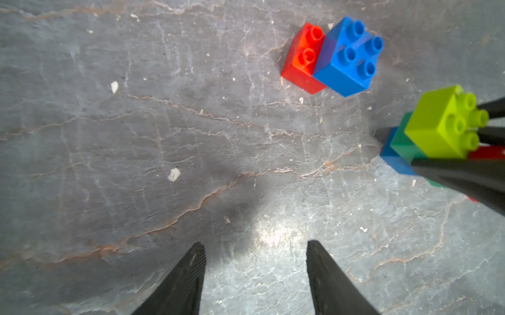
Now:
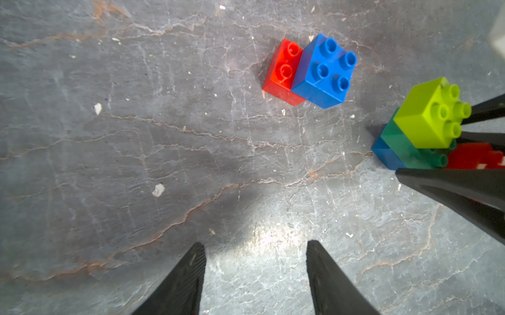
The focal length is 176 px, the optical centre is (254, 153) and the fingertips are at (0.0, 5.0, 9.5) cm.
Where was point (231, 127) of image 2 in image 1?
[248, 113]
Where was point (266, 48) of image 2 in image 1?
[285, 34]
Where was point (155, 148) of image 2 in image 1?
[172, 131]
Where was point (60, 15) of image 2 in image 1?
out of view
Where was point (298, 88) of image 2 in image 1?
[320, 73]
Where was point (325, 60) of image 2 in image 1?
[351, 43]
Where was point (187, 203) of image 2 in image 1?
[202, 189]
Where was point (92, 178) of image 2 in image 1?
[107, 159]
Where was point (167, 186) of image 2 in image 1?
[183, 170]
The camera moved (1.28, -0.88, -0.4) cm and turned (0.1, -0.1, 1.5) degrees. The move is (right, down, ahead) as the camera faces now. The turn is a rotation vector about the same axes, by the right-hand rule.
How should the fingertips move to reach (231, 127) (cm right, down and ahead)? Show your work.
Same point in image 1: (248, 113)
Lens distortion: small
With the camera's turn undone = (248, 113) rotated by (-0.1, 0.1, -1.5) degrees = (247, 113)
Disparity in x = 247 − 231 = 16 px
Pixels from centre = 247 − 254 = -7 px
Depth = (focal length × move right − pixels from centre × move ahead) ÷ disparity = (176 × 1.28 − (-7) × (-0.4)) ÷ 16 = (225.28 − 2.8) ÷ 16 = 222.48 ÷ 16 = 13.9 cm
Right of the camera ≈ -1.8 cm
Down from the camera ≈ -1.9 cm
Offset = (right, down, depth) − fingertips = (-1.8, -1.9, 13.9) − (0.0, 5.0, 9.5) = (-1.8, -6.9, 4.4) cm
Between the fingers? no
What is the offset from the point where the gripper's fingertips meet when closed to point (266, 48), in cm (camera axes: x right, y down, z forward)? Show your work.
Same point in image 1: (285, 34)
Lens distortion: small
With the camera's turn undone = (285, 34) rotated by (-0.1, 0.1, -1.5) degrees = (282, 34)
Disparity in x = 282 − 266 = 16 px
Pixels from centre = 282 − 254 = 28 px
Depth = (focal length × move right − pixels from centre × move ahead) ÷ disparity = (176 × 1.28 − 28 × (-0.4)) ÷ 16 = (225.28 − (-11.2)) ÷ 16 = 236.48 ÷ 16 = 14.8 cm
Right of the camera ≈ 1.0 cm
Down from the camera ≈ -8.2 cm
Offset = (right, down, depth) − fingertips = (1.0, -8.2, 14.8) − (0.0, 5.0, 9.5) = (1.0, -13.2, 5.3) cm
Between the fingers? no
